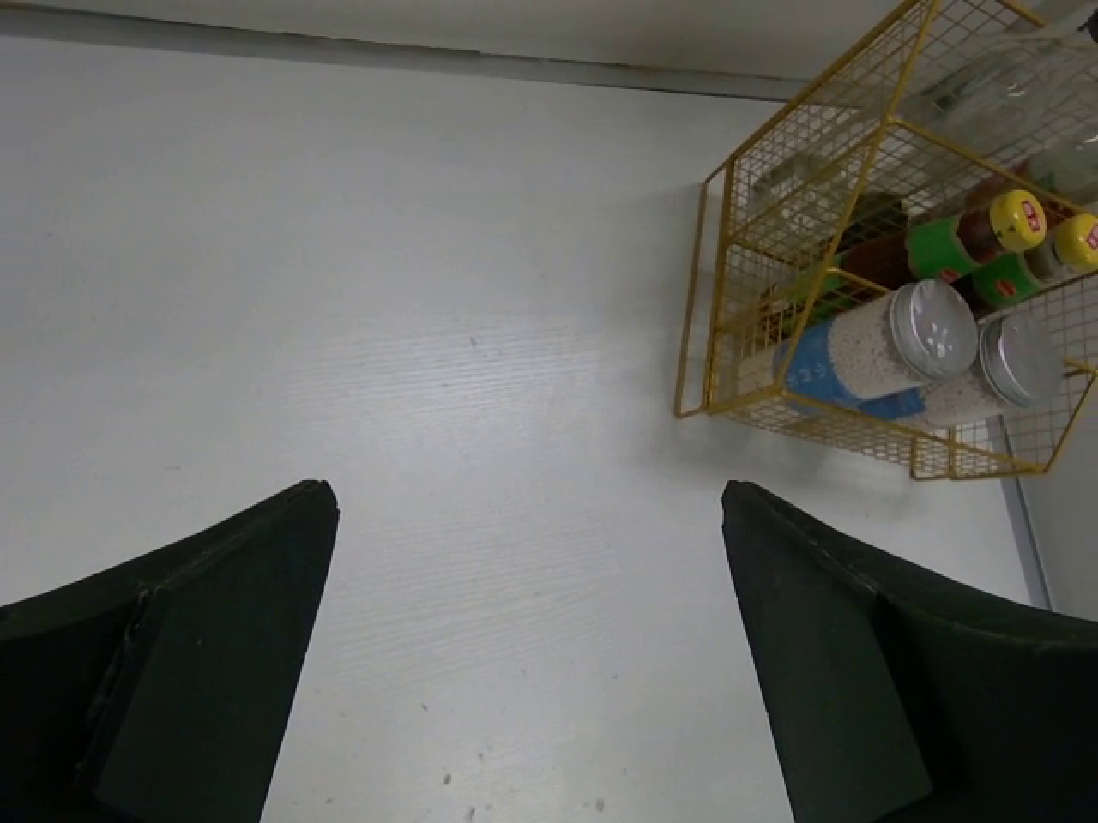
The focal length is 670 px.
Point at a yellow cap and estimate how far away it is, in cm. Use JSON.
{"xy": [1019, 223], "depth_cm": 35.8}
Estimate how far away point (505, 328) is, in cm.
48.1
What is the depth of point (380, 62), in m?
0.483
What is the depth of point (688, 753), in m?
0.478
